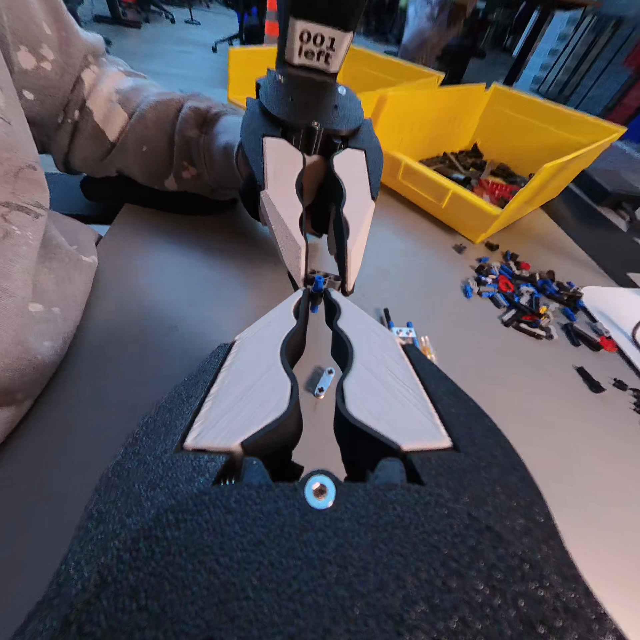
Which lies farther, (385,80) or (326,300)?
(385,80)

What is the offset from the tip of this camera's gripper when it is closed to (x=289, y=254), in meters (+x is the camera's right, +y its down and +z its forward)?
(-0.018, -0.024, 0.002)

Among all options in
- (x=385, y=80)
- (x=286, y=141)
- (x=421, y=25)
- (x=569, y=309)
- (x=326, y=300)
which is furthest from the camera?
(x=421, y=25)

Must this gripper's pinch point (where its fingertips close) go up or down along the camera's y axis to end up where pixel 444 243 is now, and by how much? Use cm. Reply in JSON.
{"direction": "up", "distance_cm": 8.0}

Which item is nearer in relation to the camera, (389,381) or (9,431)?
(389,381)

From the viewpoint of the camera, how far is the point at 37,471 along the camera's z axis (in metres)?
0.15

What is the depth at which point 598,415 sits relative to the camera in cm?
21.3

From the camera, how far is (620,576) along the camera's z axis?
153 mm

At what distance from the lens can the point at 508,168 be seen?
474mm

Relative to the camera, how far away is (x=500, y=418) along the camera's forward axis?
0.662 feet

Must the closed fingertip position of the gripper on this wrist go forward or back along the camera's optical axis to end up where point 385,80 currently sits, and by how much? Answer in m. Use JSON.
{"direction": "forward", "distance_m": 0.345}

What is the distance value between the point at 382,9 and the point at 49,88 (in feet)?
21.38

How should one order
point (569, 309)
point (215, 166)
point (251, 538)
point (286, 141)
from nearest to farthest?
point (251, 538) < point (286, 141) < point (215, 166) < point (569, 309)

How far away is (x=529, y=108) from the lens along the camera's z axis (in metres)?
0.43

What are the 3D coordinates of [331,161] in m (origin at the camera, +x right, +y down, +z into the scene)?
(0.007, -0.103, 0.175)

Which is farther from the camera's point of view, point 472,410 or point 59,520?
point 59,520

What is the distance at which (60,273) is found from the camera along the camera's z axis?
19.8cm

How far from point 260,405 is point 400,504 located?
4.0 cm

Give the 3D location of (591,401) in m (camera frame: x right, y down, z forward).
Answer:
(0.223, 0.067, 0.221)

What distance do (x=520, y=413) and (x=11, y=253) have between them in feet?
1.20

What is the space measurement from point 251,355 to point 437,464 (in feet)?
0.20

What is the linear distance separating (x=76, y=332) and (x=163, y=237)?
0.12 metres

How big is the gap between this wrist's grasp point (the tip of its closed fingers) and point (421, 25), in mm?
2791

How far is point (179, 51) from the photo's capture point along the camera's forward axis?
303.6cm

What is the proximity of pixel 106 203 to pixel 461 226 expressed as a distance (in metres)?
0.43

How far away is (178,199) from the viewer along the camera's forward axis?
29.6 cm

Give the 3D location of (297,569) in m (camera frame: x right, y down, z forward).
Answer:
(-0.004, 0.039, 0.042)
